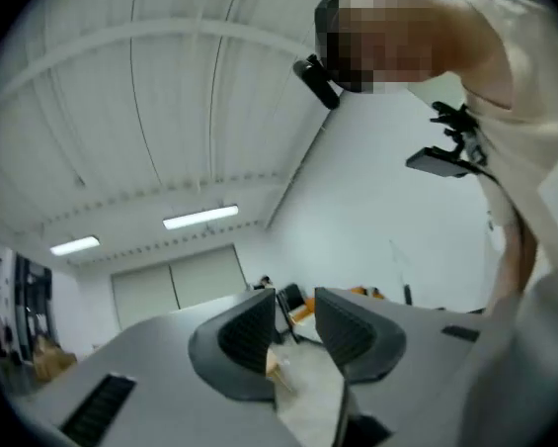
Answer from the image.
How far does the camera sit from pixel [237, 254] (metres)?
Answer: Approximately 3.828 metres.
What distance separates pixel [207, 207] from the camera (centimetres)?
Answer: About 267.2 centimetres.
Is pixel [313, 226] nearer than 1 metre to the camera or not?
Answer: no
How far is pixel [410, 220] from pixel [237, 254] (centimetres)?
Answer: About 366.6 centimetres.
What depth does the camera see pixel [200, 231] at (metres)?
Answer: Pixel [200, 231] sits about 3.499 metres away.
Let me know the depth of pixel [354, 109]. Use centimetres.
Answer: About 130.9 centimetres.
